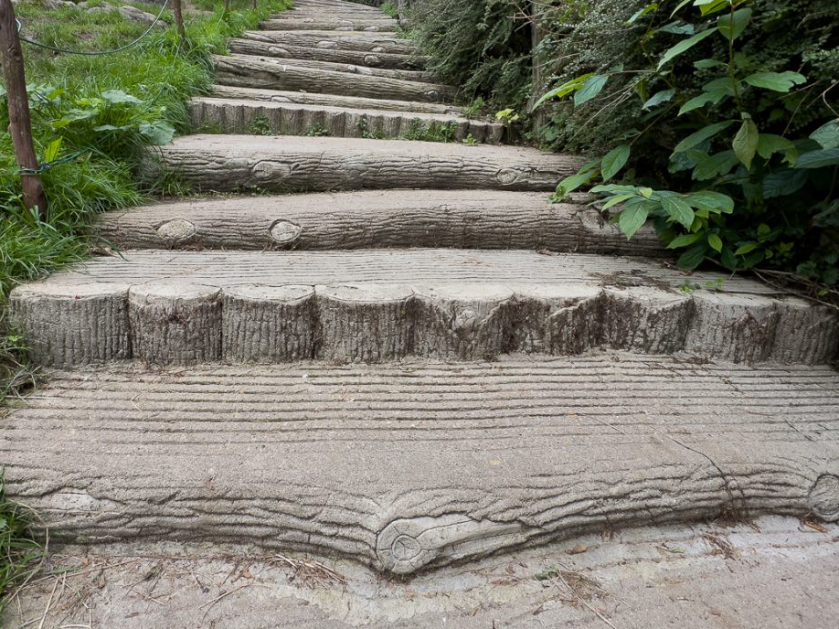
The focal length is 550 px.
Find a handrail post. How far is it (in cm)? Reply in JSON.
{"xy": [17, 101], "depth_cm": 120.6}
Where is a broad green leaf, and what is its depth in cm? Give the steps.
Location: (703, 135)
Endpoints: (674, 150), (733, 121)
Size in the image = √((733 - 674)² + (150 - 121)²) = 66 px
Actual size ≈ 14.2 cm
Distance from the camera = focal length · actual size / size in the image = 550 · 14.2 / 66 = 118.3 cm
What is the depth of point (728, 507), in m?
0.95
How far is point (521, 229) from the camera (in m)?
1.49
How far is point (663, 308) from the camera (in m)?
1.20
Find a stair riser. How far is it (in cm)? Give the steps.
Location: (377, 229)
Endpoints: (96, 229), (653, 233)
Size in the image = √((653 - 96)² + (233 - 229)²) = 557 px
Actual size ≈ 146.7 cm
Distance from the camera = focal length · actual size / size in the image = 550 · 146.7 / 557 = 144.9 cm
